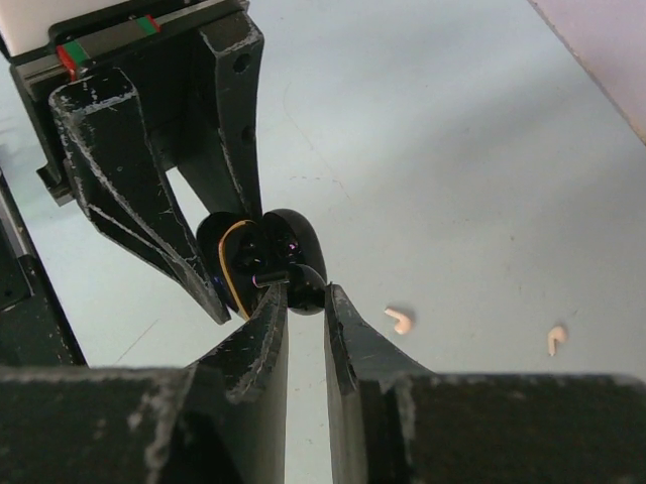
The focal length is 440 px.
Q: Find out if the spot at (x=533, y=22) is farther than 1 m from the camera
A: No
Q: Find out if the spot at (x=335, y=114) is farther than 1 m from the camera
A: No
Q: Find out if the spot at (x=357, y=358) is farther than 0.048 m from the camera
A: Yes
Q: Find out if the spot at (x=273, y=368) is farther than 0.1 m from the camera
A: No
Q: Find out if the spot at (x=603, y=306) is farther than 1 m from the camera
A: No
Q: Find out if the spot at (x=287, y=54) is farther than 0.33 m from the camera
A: Yes
